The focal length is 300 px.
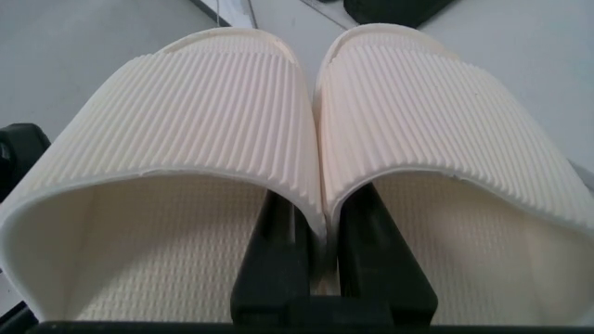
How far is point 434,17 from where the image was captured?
30.8cm

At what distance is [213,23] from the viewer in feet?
4.76

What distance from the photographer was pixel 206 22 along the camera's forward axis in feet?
4.79

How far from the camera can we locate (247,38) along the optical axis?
16.0cm

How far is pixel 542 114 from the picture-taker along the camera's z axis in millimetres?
259

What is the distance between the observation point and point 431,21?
306mm

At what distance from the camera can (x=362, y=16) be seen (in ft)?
0.96
